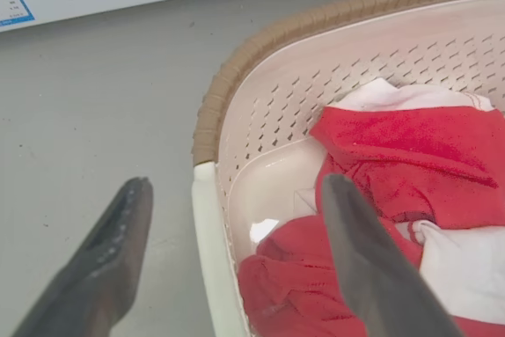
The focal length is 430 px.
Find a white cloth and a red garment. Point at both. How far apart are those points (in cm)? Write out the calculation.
White cloth: pixel (491, 274), depth ≈ 26.5 cm
Red garment: pixel (428, 159), depth ≈ 27.8 cm
Offset across the image ≈ 7.9 cm
Depth offset = 27.8 - 26.5 = 1.3 cm
Straight-line distance = √(offset across the image² + depth offset²) = √(7.9² + 1.3²) = 8.0 cm
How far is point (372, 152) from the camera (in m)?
0.28
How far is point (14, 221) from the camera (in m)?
0.32
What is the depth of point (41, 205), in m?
0.32
